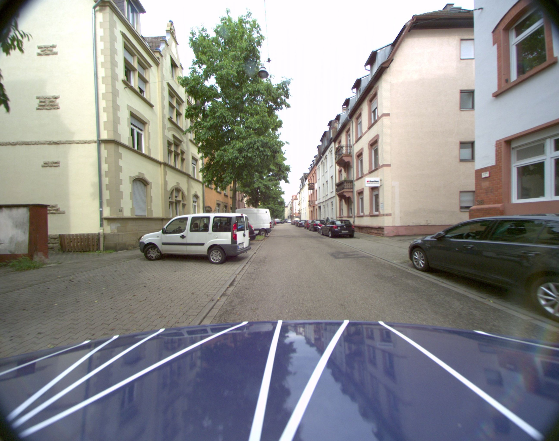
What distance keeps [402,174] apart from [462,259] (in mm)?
11107

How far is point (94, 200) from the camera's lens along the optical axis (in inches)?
369

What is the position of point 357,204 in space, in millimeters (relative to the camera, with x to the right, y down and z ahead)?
(6991, -1625, 17803)

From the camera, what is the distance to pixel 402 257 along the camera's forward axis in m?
7.47

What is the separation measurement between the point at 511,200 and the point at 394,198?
718 centimetres

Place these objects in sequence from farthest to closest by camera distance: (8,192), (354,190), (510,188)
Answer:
(354,190) > (8,192) > (510,188)

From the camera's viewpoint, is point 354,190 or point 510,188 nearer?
point 510,188

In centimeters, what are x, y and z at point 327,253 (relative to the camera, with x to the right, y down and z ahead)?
(219, 143, 917)

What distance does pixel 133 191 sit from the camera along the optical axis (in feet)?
35.7

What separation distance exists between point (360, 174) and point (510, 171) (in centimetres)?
1204

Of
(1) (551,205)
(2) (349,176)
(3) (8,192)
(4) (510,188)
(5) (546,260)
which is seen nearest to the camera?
(5) (546,260)

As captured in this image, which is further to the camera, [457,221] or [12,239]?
[457,221]

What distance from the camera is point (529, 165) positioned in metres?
5.62

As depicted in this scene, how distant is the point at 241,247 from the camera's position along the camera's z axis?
7.26 metres

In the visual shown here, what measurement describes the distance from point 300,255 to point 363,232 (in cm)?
981

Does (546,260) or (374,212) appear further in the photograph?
(374,212)

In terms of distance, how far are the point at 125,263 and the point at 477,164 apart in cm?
1324

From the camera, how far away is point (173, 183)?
14.2m

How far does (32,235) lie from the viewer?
620cm

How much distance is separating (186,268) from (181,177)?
10.9 meters

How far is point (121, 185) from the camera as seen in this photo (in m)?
9.89

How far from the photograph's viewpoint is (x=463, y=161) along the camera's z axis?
1315 centimetres

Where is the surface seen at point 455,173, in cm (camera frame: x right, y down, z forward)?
(1164, -327, 1310)
